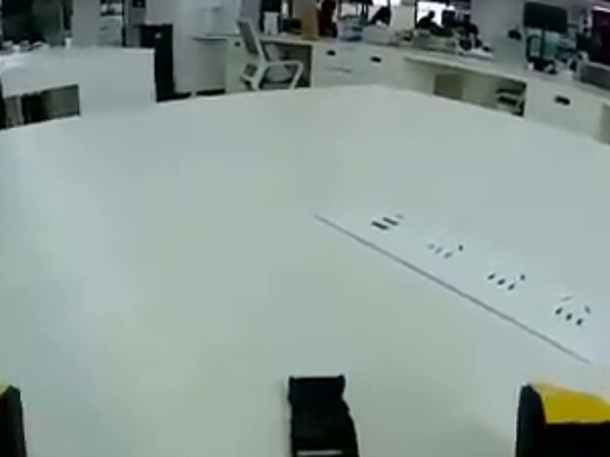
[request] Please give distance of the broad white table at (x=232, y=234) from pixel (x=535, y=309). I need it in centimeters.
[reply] Roughly 17.1 cm.
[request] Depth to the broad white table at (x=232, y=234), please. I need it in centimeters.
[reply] Around 24.5 cm.
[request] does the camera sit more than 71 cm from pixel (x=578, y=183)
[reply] nope
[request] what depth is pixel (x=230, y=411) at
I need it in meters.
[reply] Approximately 0.134 m.
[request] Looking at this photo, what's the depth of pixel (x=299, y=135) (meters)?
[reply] Its depth is about 0.457 m.
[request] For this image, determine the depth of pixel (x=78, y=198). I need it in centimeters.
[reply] 28.4 cm.
